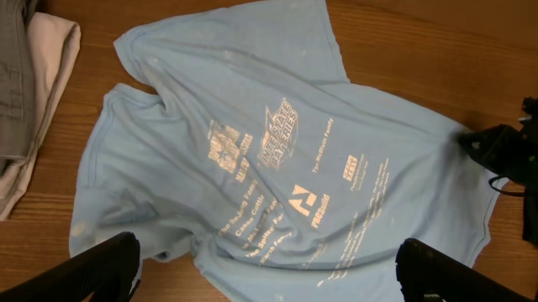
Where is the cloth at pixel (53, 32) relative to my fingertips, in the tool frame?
0.269 m left / 0.058 m up / 0.295 m forward.
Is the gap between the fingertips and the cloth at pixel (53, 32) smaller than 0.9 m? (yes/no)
Yes.
